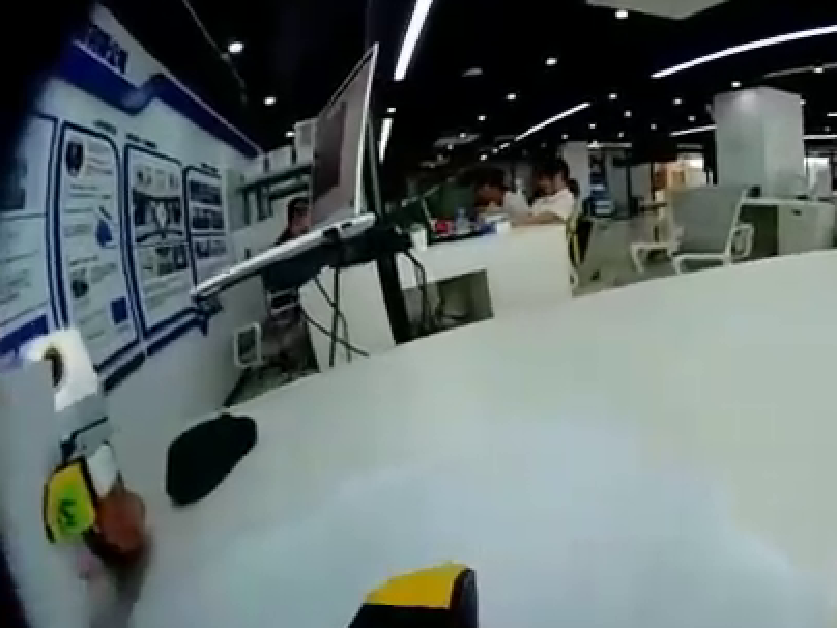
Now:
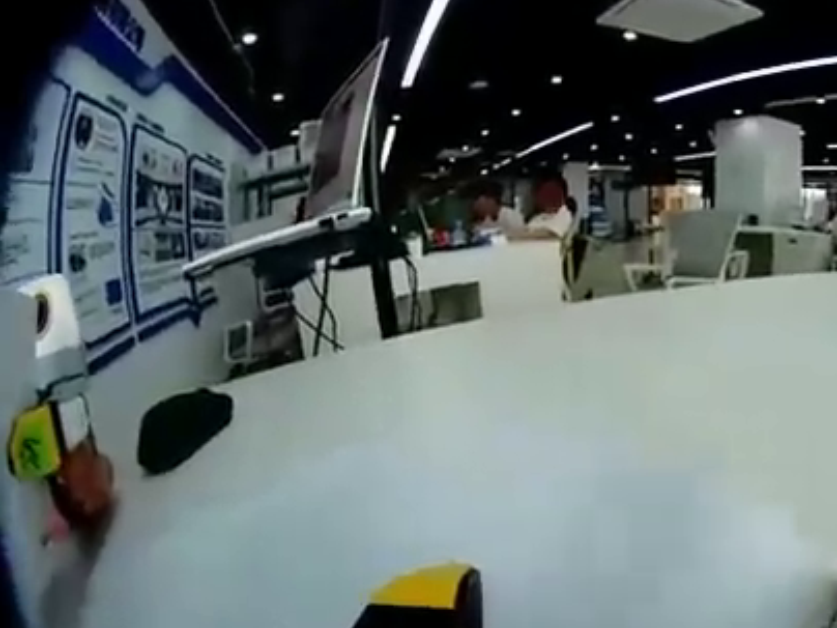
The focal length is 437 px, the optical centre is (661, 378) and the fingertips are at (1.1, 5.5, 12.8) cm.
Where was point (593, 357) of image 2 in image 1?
[602, 359]
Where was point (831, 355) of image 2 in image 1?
out of view
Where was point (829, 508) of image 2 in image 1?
[833, 514]
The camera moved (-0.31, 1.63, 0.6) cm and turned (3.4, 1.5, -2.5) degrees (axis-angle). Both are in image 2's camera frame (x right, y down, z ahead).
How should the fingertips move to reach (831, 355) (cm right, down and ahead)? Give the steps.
Same point in image 1: out of view, so can't triangulate
Depth by eye ~ 33.0 cm
Right of the camera ~ 13.6 cm
Down from the camera ~ -1.8 cm
Offset = (right, down, depth) - fingertips = (13.6, -1.8, 33.0) - (1.1, 5.5, 12.8) = (12.5, -7.3, 20.2) cm
If I closed now, would that point be between the fingertips? no
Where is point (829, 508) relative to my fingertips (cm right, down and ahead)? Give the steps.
Same point in image 1: (833, 514)
Lens distortion: large, but it mostly cancels out here
Without the rotation = (833, 514) rotated by (-3.4, -1.5, 2.5) degrees = (817, 549)
Parallax in y = 549 - 508 = 41 px
Pixels from centre = 549 - 378 = 171 px
Depth = (focal length * move down - pixels from centre * move ahead) / parallax = (437 * 1.63 - 171 * 0.6) / 41 = (712.31 - 102.6) / 41 = 609.71 / 41 = 14.9 cm
Right of the camera ~ 6.2 cm
Down from the camera ~ 4.9 cm
Offset = (right, down, depth) - fingertips = (6.2, 4.9, 14.9) - (1.1, 5.5, 12.8) = (5.1, -0.6, 2.1) cm
If I closed now, would that point be between the fingertips? no
